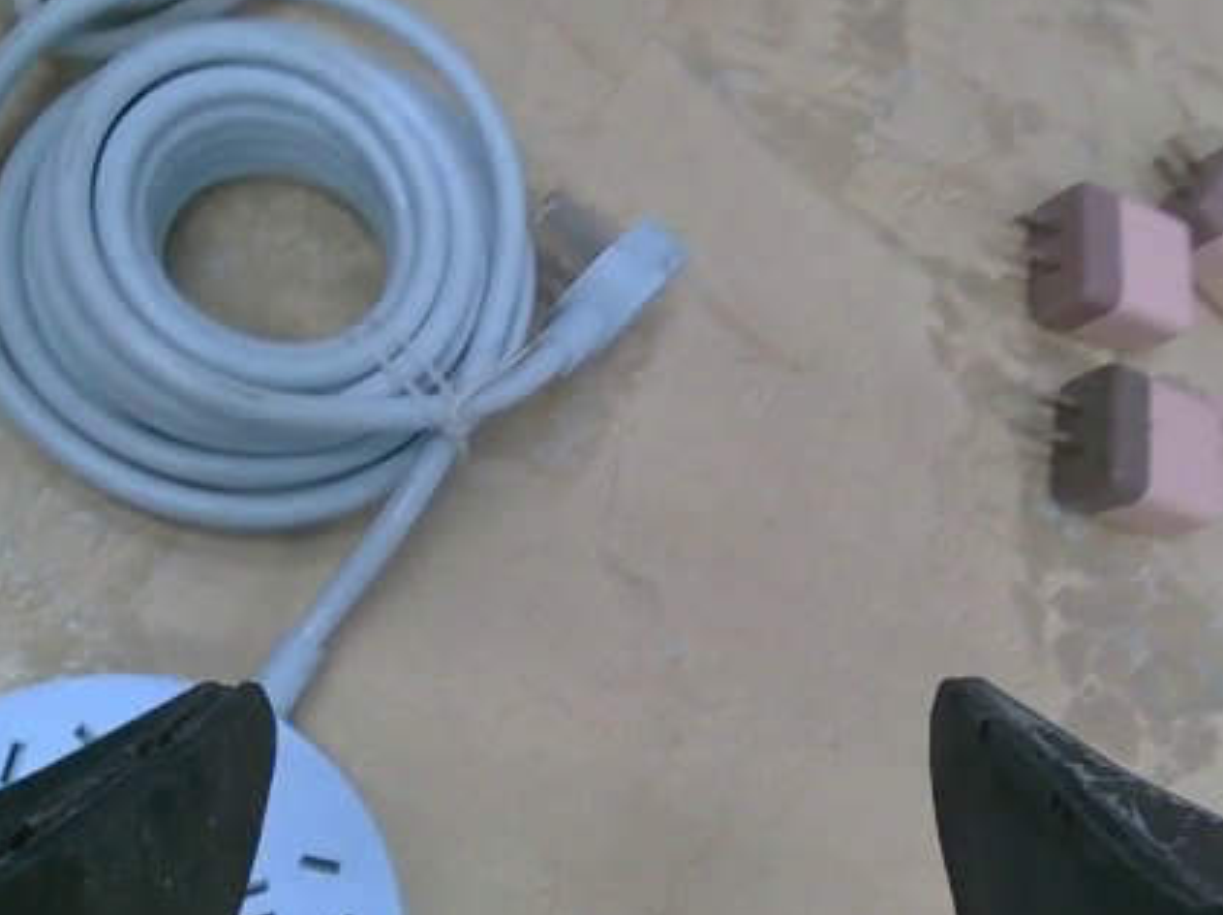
The plug at pixel (x=1108, y=248) has a width of 50 mm.
